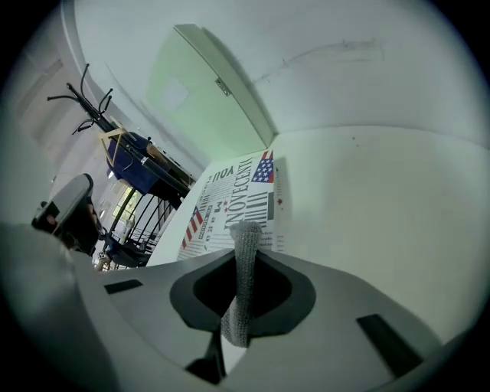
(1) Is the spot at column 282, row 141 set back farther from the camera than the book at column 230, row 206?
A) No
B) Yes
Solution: B)
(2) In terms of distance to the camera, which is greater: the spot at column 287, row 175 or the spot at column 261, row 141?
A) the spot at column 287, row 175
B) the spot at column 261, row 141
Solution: B)
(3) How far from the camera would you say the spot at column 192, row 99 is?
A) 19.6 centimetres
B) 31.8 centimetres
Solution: A)
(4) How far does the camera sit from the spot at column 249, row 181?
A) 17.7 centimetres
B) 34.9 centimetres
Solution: A)
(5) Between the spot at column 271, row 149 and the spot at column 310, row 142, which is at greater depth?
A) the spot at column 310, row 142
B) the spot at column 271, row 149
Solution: B)
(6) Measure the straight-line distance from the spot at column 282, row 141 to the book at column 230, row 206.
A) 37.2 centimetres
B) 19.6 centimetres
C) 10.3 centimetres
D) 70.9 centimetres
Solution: B)
